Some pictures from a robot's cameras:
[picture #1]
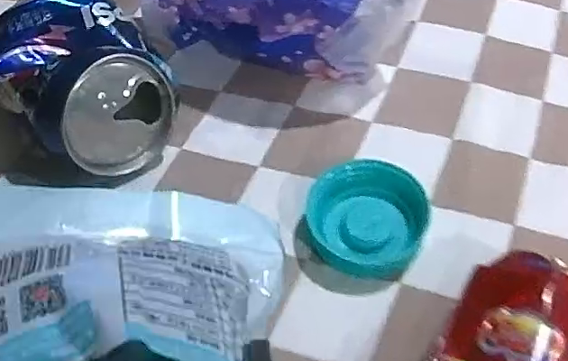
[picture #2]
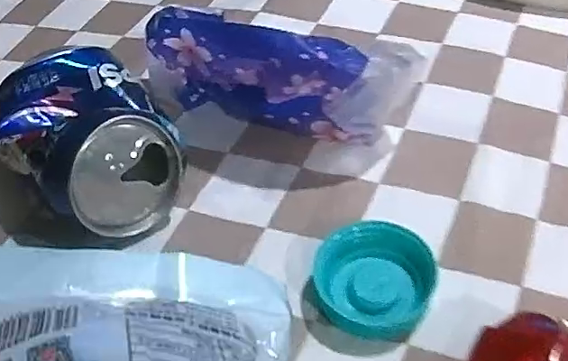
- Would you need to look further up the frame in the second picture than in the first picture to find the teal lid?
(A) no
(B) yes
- A
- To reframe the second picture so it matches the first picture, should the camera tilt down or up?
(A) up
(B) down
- B
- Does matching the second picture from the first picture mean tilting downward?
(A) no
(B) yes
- A
